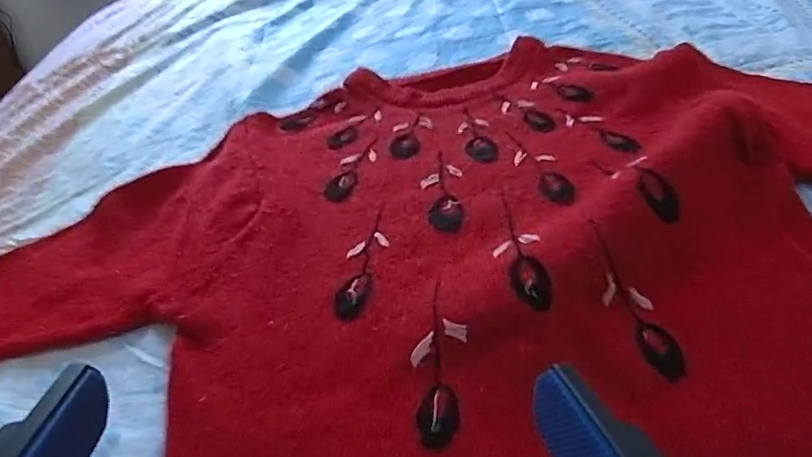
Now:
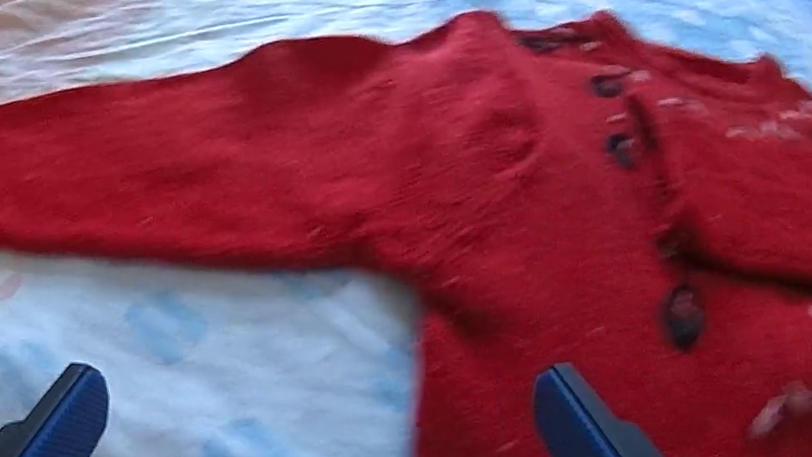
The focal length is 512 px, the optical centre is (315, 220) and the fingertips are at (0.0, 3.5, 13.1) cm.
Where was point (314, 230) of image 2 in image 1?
[123, 308]
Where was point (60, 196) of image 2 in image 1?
[0, 325]
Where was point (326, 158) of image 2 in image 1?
[136, 262]
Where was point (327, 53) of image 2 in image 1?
[143, 188]
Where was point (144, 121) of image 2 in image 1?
[42, 266]
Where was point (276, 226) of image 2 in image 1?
[108, 310]
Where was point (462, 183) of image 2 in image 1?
[200, 256]
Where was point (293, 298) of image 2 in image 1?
[117, 349]
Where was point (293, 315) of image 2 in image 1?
[117, 359]
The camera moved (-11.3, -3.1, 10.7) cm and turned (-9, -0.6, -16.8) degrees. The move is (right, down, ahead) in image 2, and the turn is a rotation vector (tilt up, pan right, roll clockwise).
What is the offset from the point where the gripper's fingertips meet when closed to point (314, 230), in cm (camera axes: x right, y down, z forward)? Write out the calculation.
In image 1: (123, 308)
Lens distortion: too large to triangulate
Estimated depth ≈ 18.4 cm
Right of the camera = (x - centre x) · depth / focal length = (314 - 315) · 18.4 / 512 = 0.0 cm
Down from the camera = (y - centre y) · depth / focal length = (230 - 220) · 18.4 / 512 = 0.4 cm
Offset = (right, down, depth) - fingertips = (0.0, 0.4, 18.4) - (0.0, 3.5, 13.1) = (0.0, -3.1, 5.3) cm
Between the fingers? no
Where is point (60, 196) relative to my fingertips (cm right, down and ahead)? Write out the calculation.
In image 1: (0, 325)
Lens distortion: too large to triangulate
Estimated depth ≈ 20.8 cm
Right of the camera ≈ -11.4 cm
Down from the camera ≈ -1.1 cm
Offset = (right, down, depth) - fingertips = (-11.4, -1.1, 20.8) - (0.0, 3.5, 13.1) = (-11.4, -4.6, 7.7) cm
Between the fingers? no
